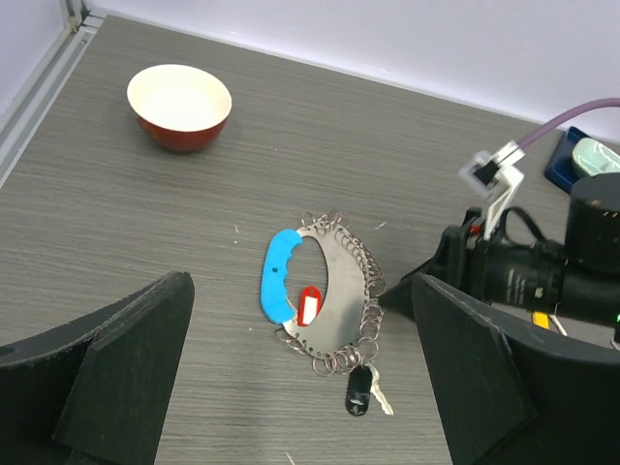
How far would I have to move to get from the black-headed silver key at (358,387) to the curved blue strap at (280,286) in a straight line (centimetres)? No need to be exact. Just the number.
13
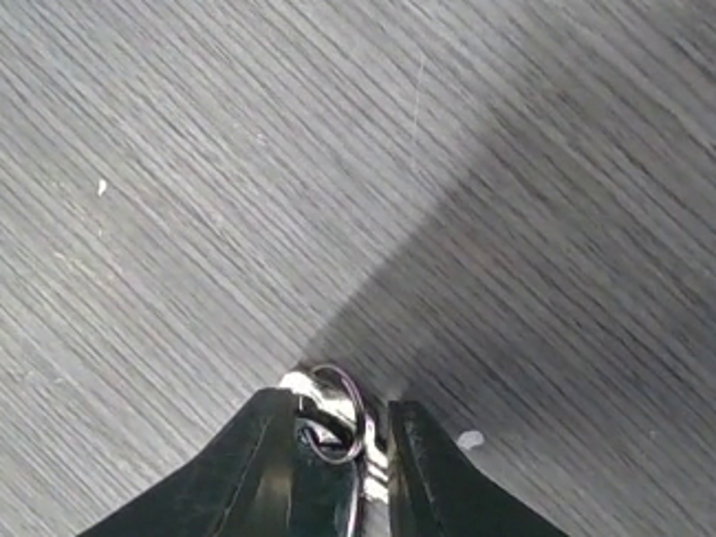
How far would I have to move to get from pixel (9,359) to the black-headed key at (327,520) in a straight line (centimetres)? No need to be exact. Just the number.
8
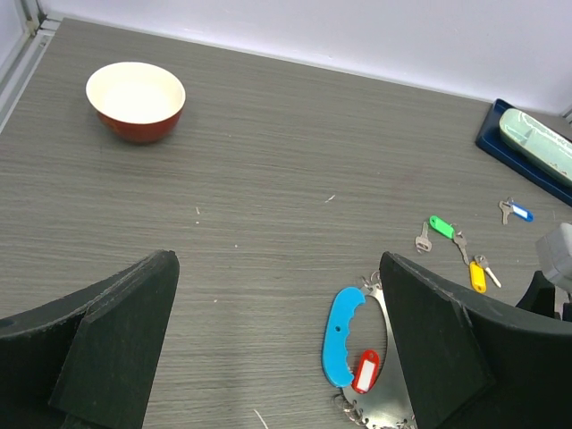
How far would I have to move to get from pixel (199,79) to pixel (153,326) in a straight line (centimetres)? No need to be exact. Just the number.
53
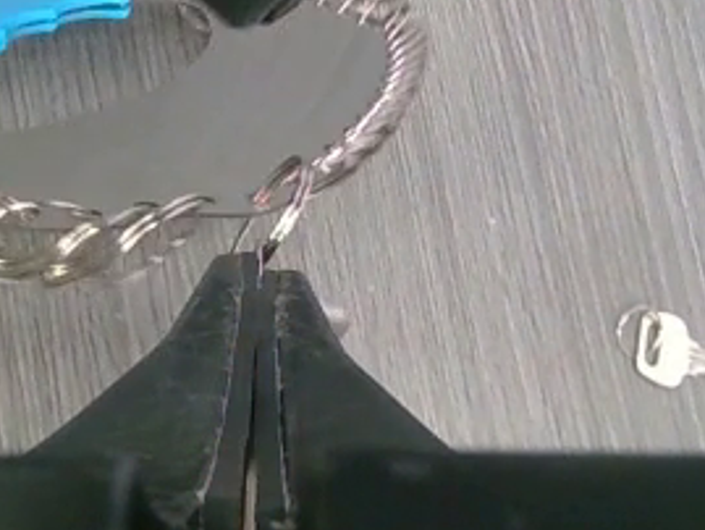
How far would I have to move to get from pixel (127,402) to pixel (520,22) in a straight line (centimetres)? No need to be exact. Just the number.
29
